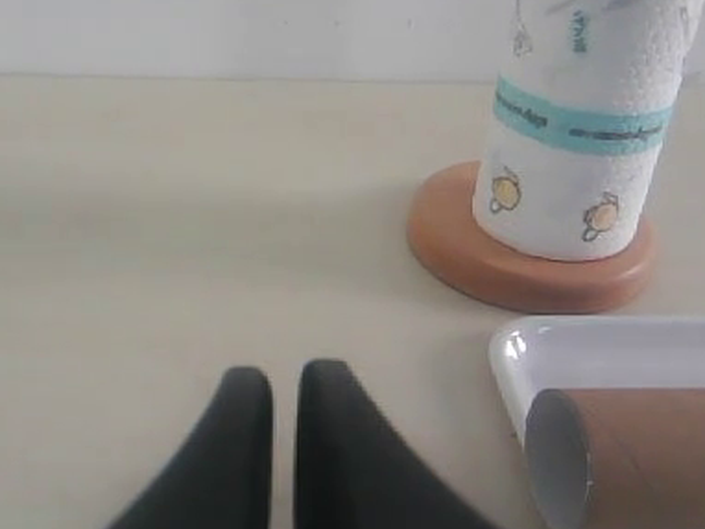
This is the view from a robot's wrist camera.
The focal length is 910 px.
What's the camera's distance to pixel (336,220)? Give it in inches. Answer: 20.4
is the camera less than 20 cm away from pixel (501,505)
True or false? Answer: false
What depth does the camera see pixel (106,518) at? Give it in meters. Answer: 0.330
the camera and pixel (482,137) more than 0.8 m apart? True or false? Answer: false
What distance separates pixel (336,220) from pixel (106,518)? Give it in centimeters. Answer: 23.6
